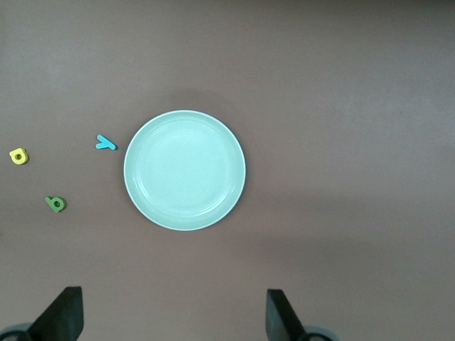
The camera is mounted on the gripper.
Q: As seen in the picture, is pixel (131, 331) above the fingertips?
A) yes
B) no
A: B
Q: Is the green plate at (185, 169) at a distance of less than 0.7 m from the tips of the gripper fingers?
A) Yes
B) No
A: A
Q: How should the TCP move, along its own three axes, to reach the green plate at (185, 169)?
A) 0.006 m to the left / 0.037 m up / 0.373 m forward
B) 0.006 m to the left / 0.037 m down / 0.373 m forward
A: A
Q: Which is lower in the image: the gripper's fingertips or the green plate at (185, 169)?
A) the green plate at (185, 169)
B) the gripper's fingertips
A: B
